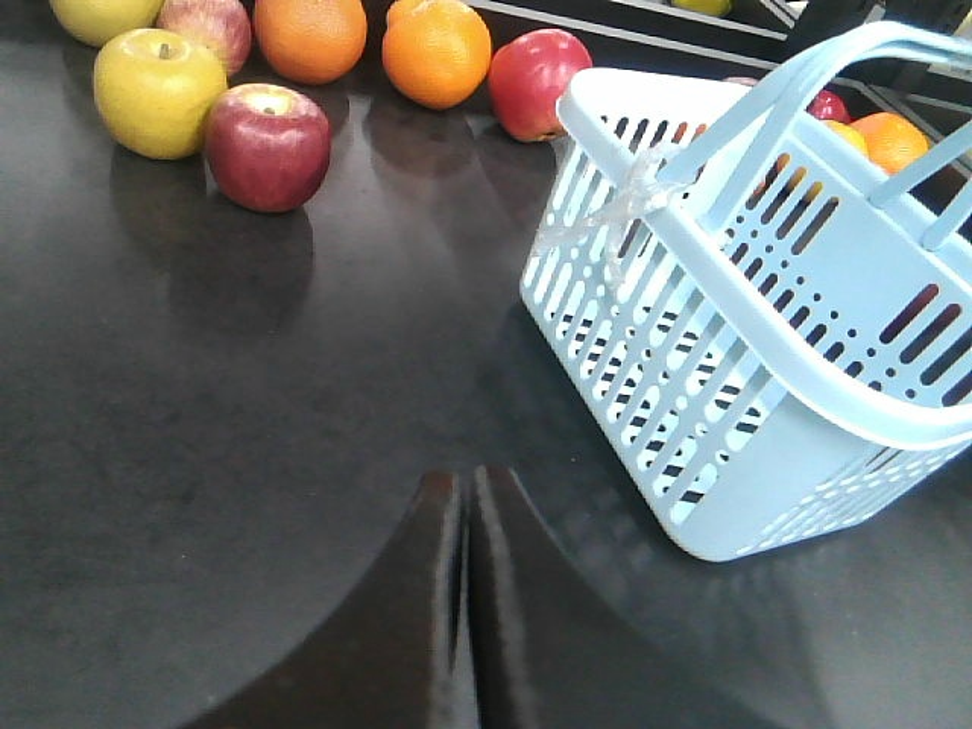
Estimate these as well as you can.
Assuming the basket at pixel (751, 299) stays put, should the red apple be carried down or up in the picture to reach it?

down

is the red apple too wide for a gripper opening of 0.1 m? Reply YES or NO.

NO

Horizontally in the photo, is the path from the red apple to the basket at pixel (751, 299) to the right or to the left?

right

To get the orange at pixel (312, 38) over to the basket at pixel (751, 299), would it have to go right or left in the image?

right

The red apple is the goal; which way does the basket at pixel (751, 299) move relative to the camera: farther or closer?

farther

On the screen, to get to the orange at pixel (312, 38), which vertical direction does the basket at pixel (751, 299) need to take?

up

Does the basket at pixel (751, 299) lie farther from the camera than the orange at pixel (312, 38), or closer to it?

closer

